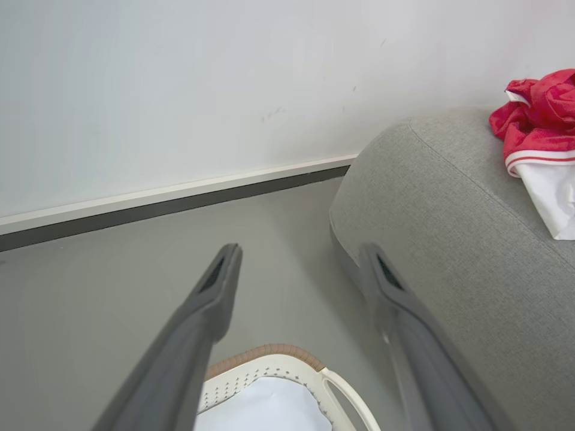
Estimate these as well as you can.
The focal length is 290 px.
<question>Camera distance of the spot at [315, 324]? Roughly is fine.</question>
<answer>Around 21in</answer>
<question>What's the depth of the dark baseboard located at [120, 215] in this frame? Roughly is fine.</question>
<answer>Around 22in</answer>
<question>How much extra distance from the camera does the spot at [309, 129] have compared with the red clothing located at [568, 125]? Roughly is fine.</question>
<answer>Around 13in</answer>
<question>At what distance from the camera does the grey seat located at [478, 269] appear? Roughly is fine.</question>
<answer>Around 13in</answer>
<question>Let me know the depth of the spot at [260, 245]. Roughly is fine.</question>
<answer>Around 24in</answer>
